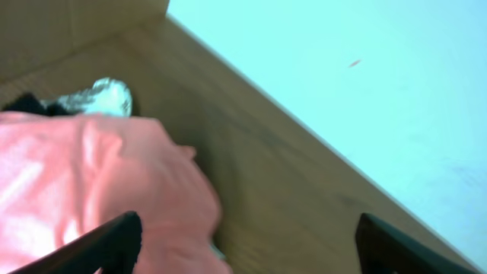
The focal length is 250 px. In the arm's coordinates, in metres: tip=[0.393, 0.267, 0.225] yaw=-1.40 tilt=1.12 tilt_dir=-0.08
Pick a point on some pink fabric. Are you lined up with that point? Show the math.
Pink fabric: pixel (92, 167)
Where the gripper would land if it went straight down: (165, 266)
Offset right in the picture ~ -0.071 m
Offset up in the picture ~ 0.063 m
Picture right, in the arm's axes = (cos(yaw), sin(yaw)) = (cos(-1.40), sin(-1.40)) = (0.170, -0.985)
Picture up, in the arm's axes = (-sin(yaw), cos(yaw)) = (0.985, 0.170)
Move = offset right * picture right + offset up * picture up = -0.071 * (0.170, -0.985) + 0.063 * (0.985, 0.170) = (0.050, 0.081) m
Goal = tip + move = (0.393, 0.267) + (0.050, 0.081) = (0.443, 0.348) m
Distance to move = sqrt(0.050**2 + 0.081**2) = 0.095 m
Lined up (within 0.02 m)? 0.095 >= 0.02, so no
